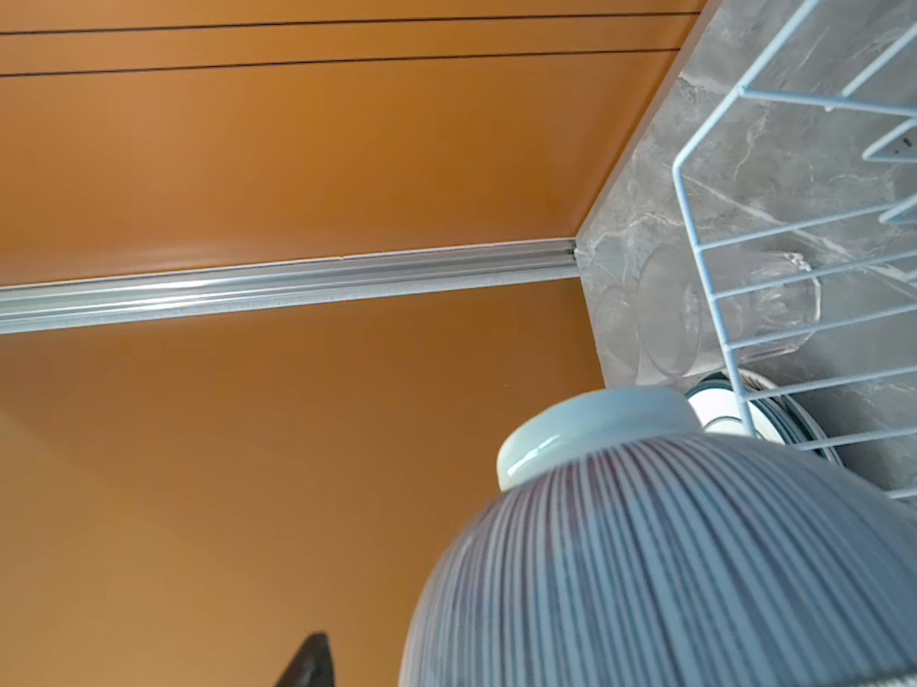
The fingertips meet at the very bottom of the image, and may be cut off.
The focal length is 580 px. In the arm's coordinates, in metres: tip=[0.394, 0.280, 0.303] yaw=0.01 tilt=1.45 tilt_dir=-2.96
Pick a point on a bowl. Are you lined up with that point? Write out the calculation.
Bowl: at (664, 589)
Where the gripper would land if it went straight down: right of the image
Offset right in the image: about 0.007 m (as if seen from straight overhead; perspective puts the point's pixel left of the landing spot)
Offset up in the image: about 0.024 m
Image right, in the arm's axes = (cos(yaw), sin(yaw)) = (cos(0.01), sin(0.01)) = (1.000, 0.010)
Image up, in the arm's axes = (-sin(yaw), cos(yaw)) = (-0.010, 1.000)
Move = offset right * image right + offset up * image up = 0.007 * (1.000, 0.010) + 0.024 * (-0.010, 1.000) = (0.007, 0.024) m
New position = tip + move = (0.394, 0.280) + (0.007, 0.024) = (0.401, 0.304) m
Length of the move = sqrt(0.007^2 + 0.024^2) = 0.025 m
Lined up (within 0.02 m)? 0.025 >= 0.02, so no
